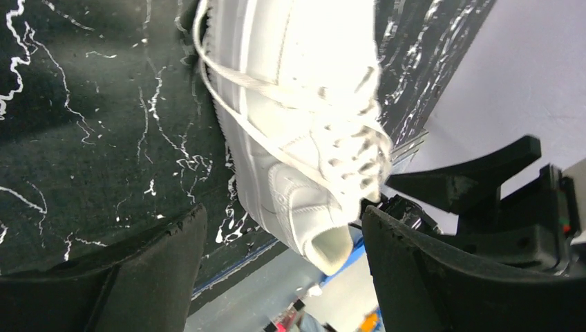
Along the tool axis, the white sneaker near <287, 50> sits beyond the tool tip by 68mm.
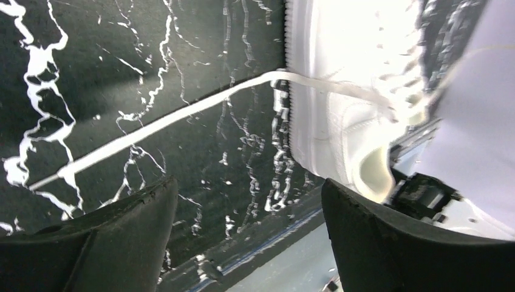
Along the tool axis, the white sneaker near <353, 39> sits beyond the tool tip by 126mm.
